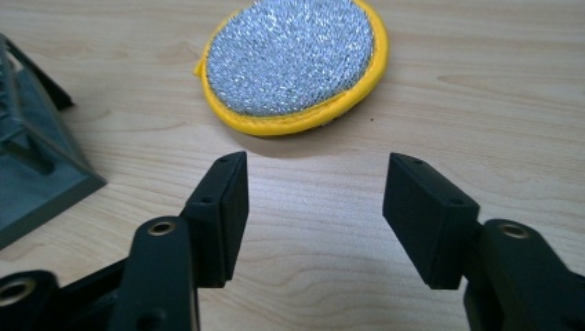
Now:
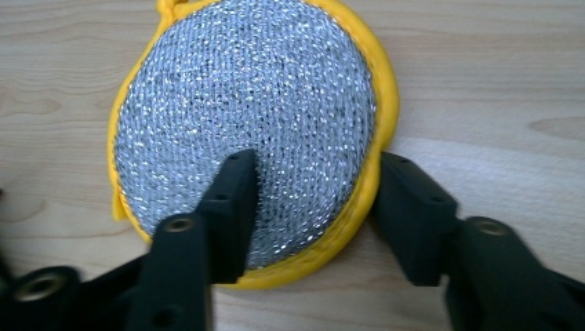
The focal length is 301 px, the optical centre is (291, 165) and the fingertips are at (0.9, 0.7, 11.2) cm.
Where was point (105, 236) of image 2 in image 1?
[157, 130]
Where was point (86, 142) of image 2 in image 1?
[146, 77]
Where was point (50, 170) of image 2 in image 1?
[115, 92]
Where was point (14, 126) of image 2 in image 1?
[88, 65]
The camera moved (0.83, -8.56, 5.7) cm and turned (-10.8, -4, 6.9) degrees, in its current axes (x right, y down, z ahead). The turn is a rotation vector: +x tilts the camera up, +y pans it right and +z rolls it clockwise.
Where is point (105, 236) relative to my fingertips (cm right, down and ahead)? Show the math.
In image 1: (157, 130)
Lens distortion: small
Corrected for the turn = (157, 130) rotated by (10.8, 4, -6.9) degrees = (171, 88)
Parallax in y = 88 − 236 = -148 px
Pixels from centre = 88 − 165 = -77 px
Depth = (focal length × move down − pixels from centre × move ahead) ÷ parallax = (301 × (-8.56) − (-77) × 5.7) ÷ (-148) = (-2576.56 − (-438.9)) ÷ (-148) = -2137.66 ÷ (-148) = 14.4 cm
Right of the camera ≈ -9.0 cm
Down from the camera ≈ 3.5 cm
From the fingertips = (right, down, depth) − fingertips = (-9.0, 3.5, 14.4) − (0.9, 0.7, 11.2) = (-9.9, 2.8, 3.2) cm
Would the fingertips close on that exact spot? no
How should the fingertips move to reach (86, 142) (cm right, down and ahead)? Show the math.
In image 1: (146, 77)
Lens distortion: small
Corrected for the turn = (146, 77) rotated by (10.8, 4, -6.9) degrees = (149, 33)
Parallax in y = 33 − 142 = -109 px
Pixels from centre = 33 − 165 = -132 px
Depth = (focal length × move down − pixels from centre × move ahead) ÷ parallax = (301 × (-8.56) − (-132) × 5.7) ÷ (-109) = (-2576.56 − (-752.4)) ÷ (-109) = -1824.16 ÷ (-109) = 16.7 cm
Right of the camera ≈ -11.5 cm
Down from the camera ≈ -1.3 cm
From the fingertips = (right, down, depth) − fingertips = (-11.5, -1.3, 16.7) − (0.9, 0.7, 11.2) = (-12.4, -2.0, 5.5) cm
Would the fingertips close on that exact spot? no
